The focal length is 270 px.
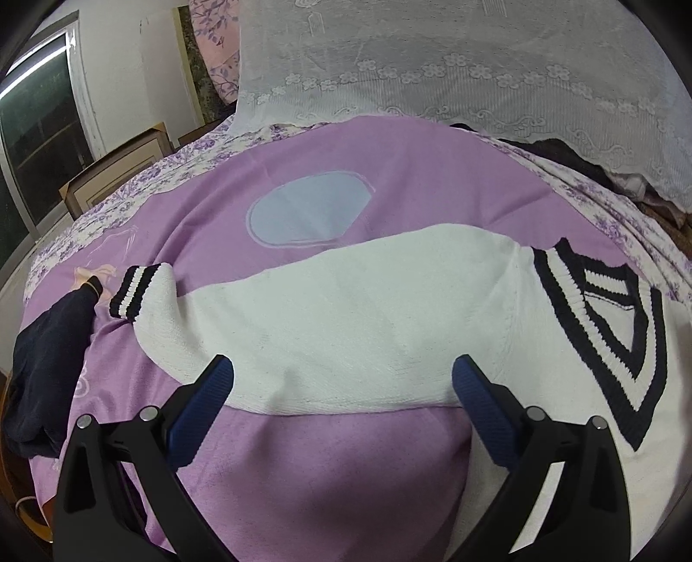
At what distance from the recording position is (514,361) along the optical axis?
146 mm

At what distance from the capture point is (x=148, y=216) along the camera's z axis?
0.347 meters

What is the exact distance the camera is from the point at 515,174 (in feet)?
1.042

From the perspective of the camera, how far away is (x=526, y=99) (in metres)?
0.353

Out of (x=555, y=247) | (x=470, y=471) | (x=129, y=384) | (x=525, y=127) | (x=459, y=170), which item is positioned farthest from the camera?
(x=525, y=127)

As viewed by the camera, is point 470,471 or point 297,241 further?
point 297,241

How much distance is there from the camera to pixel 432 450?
0.120m

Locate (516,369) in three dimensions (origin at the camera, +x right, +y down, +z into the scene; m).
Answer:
(0.115, 0.056, 0.143)

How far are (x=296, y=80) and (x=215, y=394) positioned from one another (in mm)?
788

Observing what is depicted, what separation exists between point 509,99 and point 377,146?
341 mm

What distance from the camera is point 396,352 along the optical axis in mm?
159

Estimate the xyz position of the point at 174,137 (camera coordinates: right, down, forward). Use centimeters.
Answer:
(-90.3, -79.5, 106.1)

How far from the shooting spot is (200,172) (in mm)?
465

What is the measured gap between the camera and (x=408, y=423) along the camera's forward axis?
0.132 meters

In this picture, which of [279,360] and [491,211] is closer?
[279,360]

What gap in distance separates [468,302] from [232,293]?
19.1 cm

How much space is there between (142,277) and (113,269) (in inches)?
5.72

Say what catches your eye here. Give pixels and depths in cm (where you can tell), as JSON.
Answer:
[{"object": "dark navy garment", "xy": [43, 372]}, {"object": "window", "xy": [35, 134]}, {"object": "purple blanket", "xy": [329, 467], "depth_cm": 12.0}, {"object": "striped cuff", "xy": [134, 290], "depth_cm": 20.5}, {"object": "white knitted sweater", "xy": [368, 320], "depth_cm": 17.8}]
